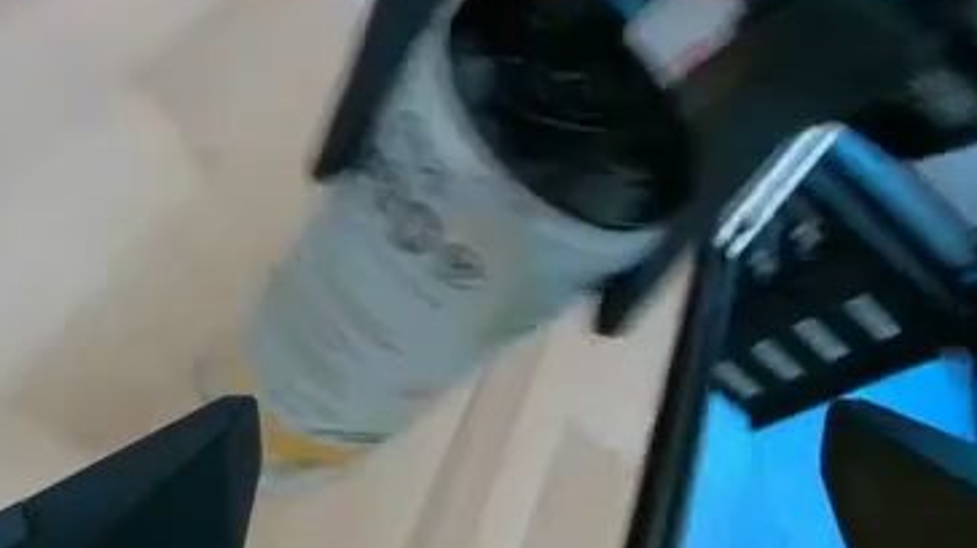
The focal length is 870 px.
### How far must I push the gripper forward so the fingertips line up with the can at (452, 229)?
~4.3 cm

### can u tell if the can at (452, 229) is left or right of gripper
left

